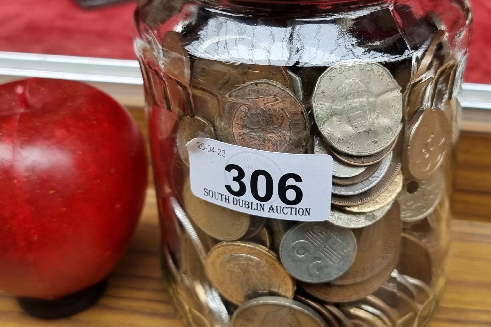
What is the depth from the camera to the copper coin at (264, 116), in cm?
15.4
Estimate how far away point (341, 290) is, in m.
0.169
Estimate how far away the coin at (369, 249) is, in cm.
17.0
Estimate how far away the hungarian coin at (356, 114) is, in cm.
15.2
